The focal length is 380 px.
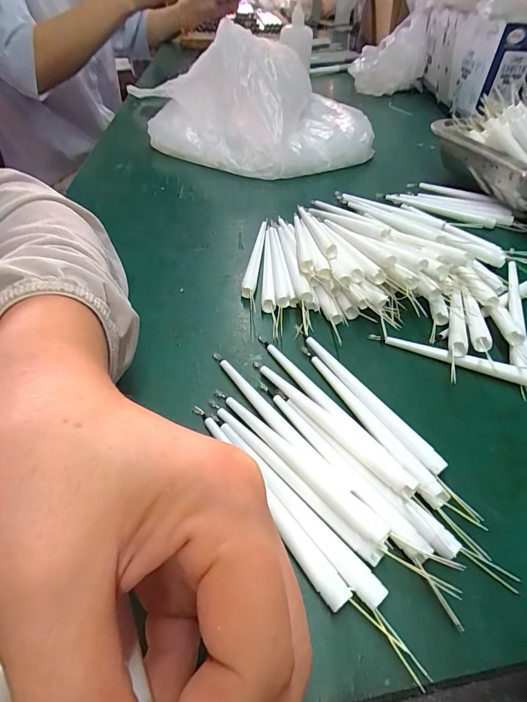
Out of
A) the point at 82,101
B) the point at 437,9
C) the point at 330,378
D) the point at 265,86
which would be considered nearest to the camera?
the point at 330,378

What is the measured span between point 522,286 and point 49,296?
0.342 meters

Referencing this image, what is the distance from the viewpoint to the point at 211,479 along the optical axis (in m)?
0.096

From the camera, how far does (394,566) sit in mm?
175

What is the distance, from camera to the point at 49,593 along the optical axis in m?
0.079

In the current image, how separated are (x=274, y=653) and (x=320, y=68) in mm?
1050

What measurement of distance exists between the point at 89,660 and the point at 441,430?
0.686 feet

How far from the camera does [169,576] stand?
119mm

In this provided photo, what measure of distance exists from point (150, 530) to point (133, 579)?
0.044 feet

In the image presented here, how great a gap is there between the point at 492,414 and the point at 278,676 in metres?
0.213

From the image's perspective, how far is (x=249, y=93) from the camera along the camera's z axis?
451mm

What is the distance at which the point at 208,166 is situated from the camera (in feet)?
1.534

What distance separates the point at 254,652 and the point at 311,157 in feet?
1.598

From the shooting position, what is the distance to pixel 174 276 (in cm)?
32.4

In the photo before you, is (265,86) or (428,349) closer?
(428,349)

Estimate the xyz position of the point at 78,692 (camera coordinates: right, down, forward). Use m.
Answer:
(-0.037, 0.068, 0.076)

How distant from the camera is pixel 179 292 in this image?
1.013 feet

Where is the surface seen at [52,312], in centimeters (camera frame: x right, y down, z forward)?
(-8.5, -1.5, 15.5)

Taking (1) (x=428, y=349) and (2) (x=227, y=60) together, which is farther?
(2) (x=227, y=60)

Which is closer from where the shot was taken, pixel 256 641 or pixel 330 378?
pixel 256 641

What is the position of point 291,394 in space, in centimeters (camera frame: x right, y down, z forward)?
(1.7, 2.7, 23.6)

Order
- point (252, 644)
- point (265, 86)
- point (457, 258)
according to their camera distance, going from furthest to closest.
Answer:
1. point (265, 86)
2. point (457, 258)
3. point (252, 644)

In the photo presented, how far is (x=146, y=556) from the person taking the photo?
0.301 feet
